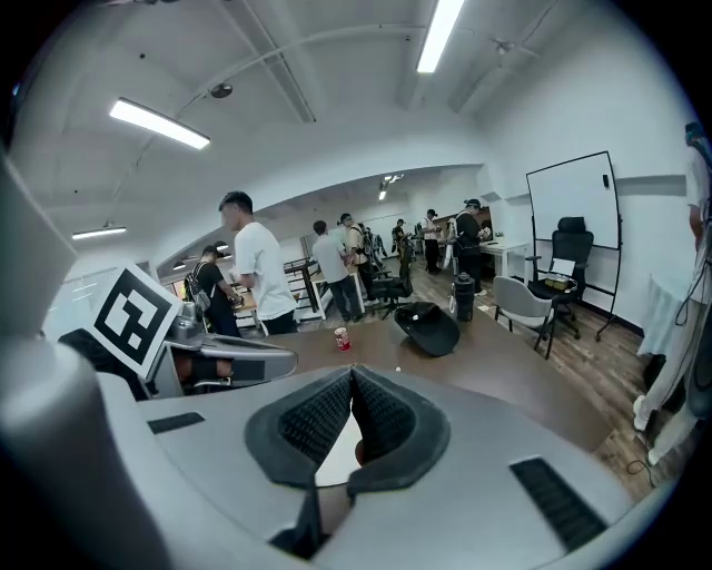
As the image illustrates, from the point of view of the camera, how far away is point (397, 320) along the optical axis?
670 mm

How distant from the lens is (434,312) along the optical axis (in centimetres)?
62.3

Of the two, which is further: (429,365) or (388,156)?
(388,156)

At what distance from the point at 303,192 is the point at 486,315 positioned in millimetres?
2753

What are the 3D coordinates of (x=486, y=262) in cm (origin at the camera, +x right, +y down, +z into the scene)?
(282.4, -40.6, 302.6)

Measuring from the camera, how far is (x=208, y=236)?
2.780 metres

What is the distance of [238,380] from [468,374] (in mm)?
551

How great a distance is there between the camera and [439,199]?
4.207 meters

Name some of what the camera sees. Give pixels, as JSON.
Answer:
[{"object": "white bag", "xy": [332, 459]}]

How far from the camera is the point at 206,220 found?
2568 mm

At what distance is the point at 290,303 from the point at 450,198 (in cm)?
460.1

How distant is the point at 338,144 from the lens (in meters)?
2.215

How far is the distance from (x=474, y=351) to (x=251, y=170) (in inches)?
141.56

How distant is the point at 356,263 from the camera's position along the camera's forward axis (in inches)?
111.78

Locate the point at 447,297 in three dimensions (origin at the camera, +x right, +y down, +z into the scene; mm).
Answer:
(1542, 274, 2551)

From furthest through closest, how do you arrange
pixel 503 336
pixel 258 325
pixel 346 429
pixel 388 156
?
pixel 258 325 > pixel 388 156 > pixel 503 336 > pixel 346 429

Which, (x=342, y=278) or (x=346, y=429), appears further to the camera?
(x=342, y=278)

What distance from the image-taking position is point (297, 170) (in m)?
2.341
